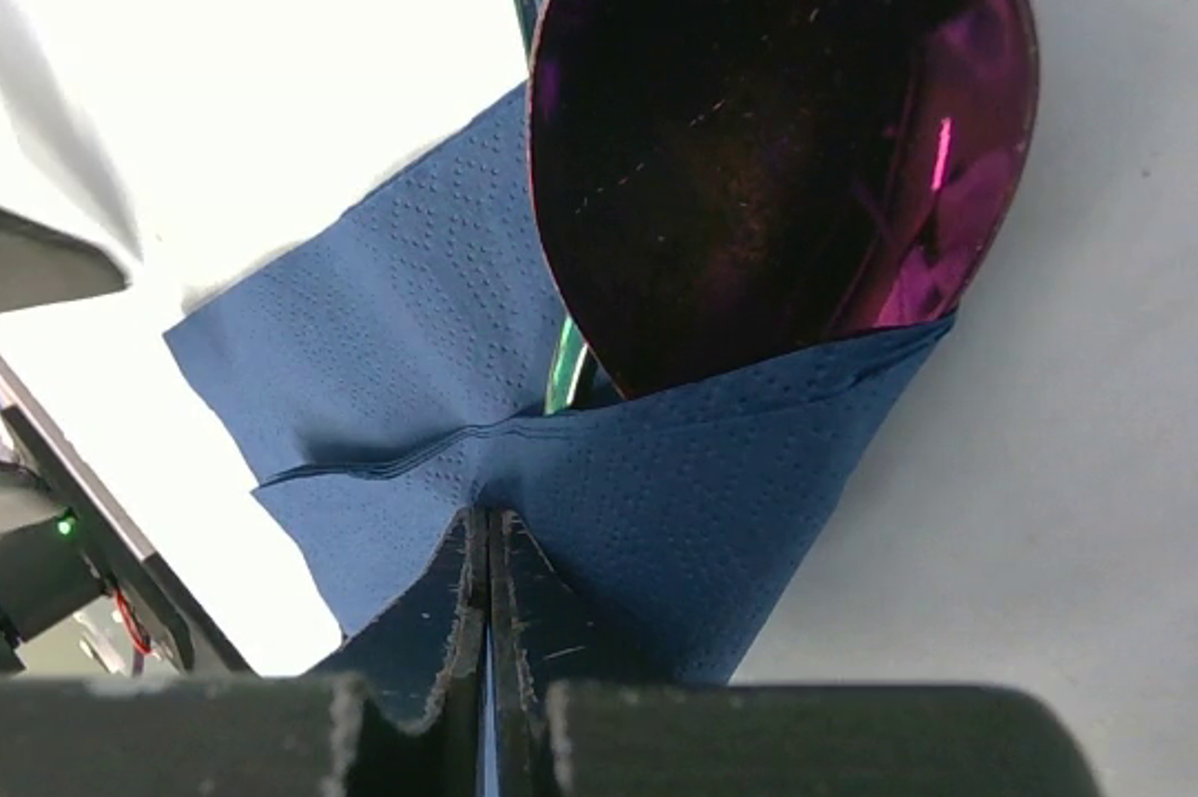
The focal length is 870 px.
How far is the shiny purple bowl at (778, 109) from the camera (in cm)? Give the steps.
Physical size ≈ 4.6 cm
Edges: (528, 142), (1028, 142)
Size in pixels = 1028 − 528 = 500 px
Distance from the camera = focal length × physical size / size in pixels = 870 × 4.6 / 500 = 8.0 cm
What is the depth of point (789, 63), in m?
0.07
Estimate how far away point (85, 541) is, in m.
0.49
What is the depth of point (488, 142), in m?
0.11
